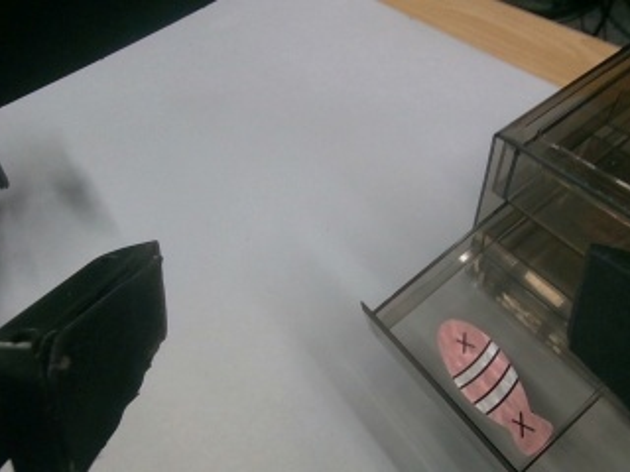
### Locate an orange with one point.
There isn't an orange in this view.

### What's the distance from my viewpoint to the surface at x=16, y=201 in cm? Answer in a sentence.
The distance between the camera and the surface at x=16, y=201 comes out to 34.3 cm.

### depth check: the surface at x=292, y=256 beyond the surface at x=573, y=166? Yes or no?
yes

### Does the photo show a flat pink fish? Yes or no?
yes

